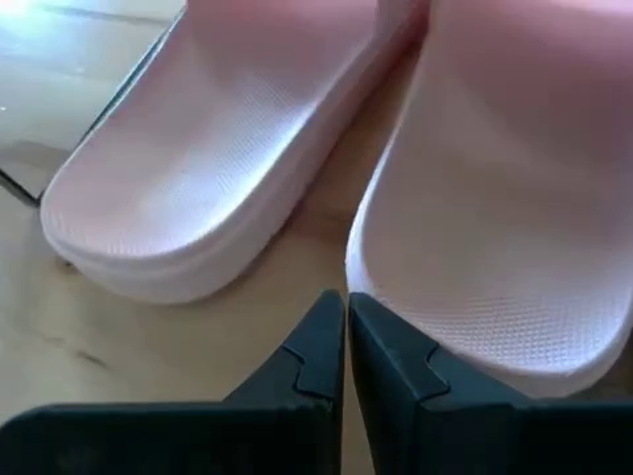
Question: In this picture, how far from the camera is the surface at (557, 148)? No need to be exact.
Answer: 0.13 m

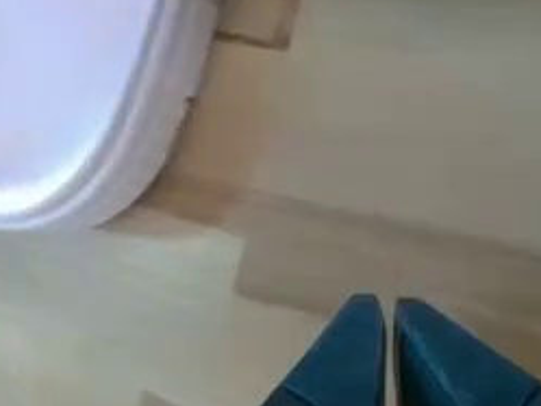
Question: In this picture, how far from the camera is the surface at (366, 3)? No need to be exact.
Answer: 0.15 m

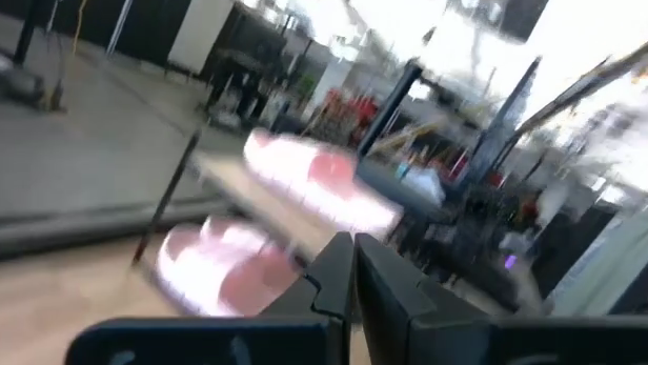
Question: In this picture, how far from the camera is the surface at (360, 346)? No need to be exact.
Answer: 0.44 m

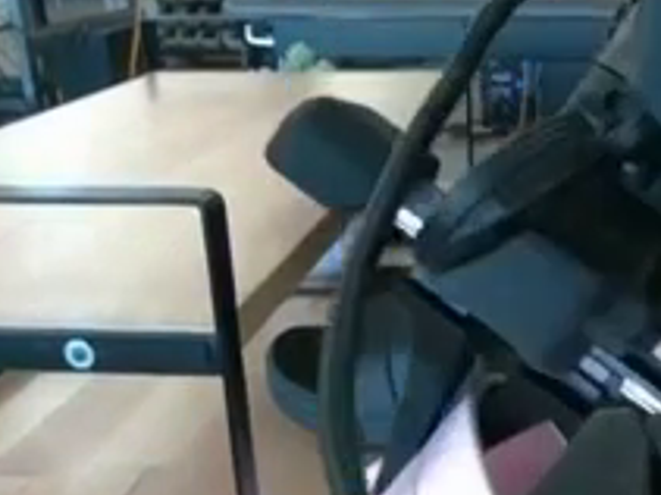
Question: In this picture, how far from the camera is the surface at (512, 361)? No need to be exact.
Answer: 0.28 m

